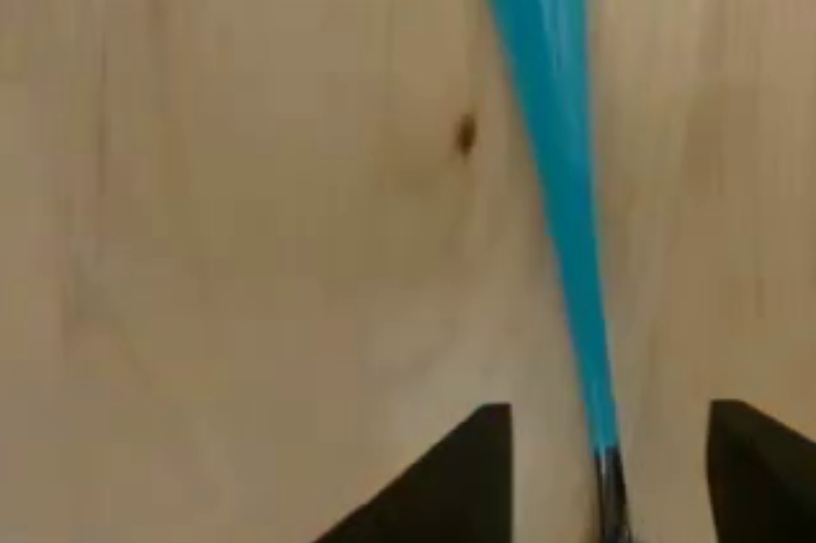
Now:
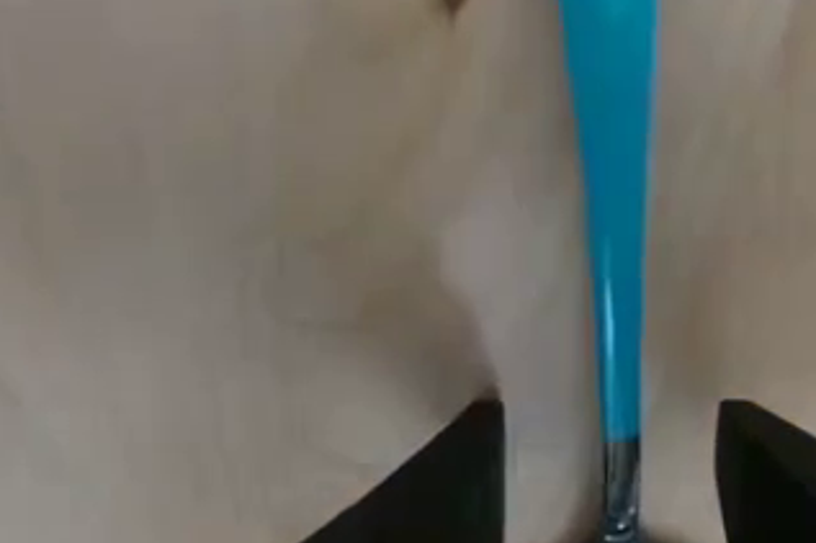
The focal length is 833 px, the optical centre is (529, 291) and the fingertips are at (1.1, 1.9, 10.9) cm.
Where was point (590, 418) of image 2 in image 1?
[584, 443]
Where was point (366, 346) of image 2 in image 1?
[420, 397]
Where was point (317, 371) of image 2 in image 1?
[390, 417]
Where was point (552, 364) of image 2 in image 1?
[550, 402]
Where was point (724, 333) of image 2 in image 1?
[679, 379]
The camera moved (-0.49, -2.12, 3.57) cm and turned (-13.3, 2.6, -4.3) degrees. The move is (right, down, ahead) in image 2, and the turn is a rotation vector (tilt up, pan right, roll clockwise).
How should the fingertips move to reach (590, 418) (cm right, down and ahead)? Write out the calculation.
In image 1: (584, 443)
Lens distortion: small
With the camera's turn undone = (584, 443) rotated by (13.3, -2.6, 4.3) degrees = (541, 250)
Disparity in y = 250 - 418 = -168 px
Pixels from centre = 250 - 291 = -41 px
Depth = (focal length * move down - pixels from centre * move ahead) / disparity = (833 * (-2.12) - (-41) * 3.57) / (-168) = (-1765.96 - (-146.37)) / (-168) = -1619.59 / (-168) = 9.6 cm
Right of the camera = (x - centre x) * depth / focal length = (590 - 529) * 9.6 / 833 = 0.7 cm
Down from the camera = (y - centre y) * depth / focal length = (418 - 291) * 9.6 / 833 = 1.5 cm
From the fingertips = (right, down, depth) - fingertips = (0.7, 1.5, 9.6) - (1.1, 1.9, 10.9) = (-0.4, -0.4, -1.3) cm
Between the fingers? yes
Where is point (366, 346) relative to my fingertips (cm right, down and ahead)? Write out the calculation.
In image 1: (420, 397)
Lens distortion: small
With the camera's turn undone = (420, 397) rotated by (13.3, -2.6, 4.3) degrees = (381, 193)
Disparity in y = 193 - 346 = -153 px
Pixels from centre = 193 - 291 = -98 px
Depth = (focal length * move down - pixels from centre * move ahead) / disparity = (833 * (-2.12) - (-98) * 3.57) / (-153) = (-1765.96 - (-349.86)) / (-153) = -1416.1 / (-153) = 9.3 cm
Right of the camera = (x - centre x) * depth / focal length = (366 - 529) * 9.3 / 833 = -1.8 cm
Down from the camera = (y - centre y) * depth / focal length = (346 - 291) * 9.3 / 833 = 0.6 cm
From the fingertips = (right, down, depth) - fingertips = (-1.8, 0.6, 9.3) - (1.1, 1.9, 10.9) = (-2.9, -1.3, -1.6) cm
Between the fingers? maybe
